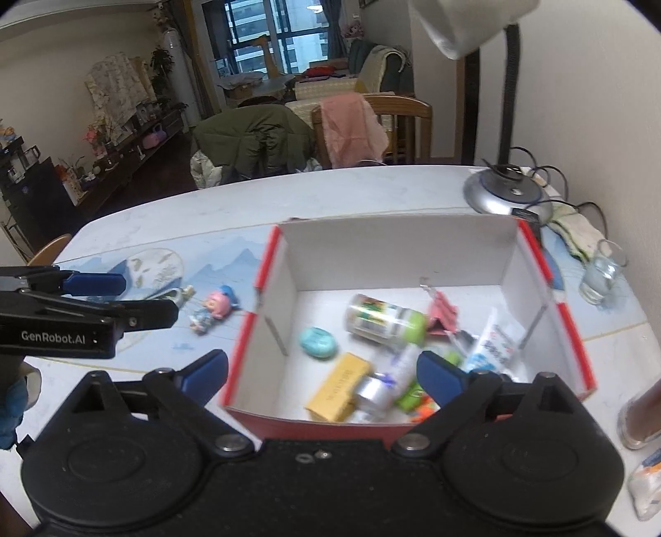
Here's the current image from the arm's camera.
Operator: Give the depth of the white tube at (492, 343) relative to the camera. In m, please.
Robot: 0.25
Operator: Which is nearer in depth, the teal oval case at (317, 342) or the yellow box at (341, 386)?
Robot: yellow box
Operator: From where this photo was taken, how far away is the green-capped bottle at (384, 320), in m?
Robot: 0.30
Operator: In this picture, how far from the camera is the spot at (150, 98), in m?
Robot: 3.14
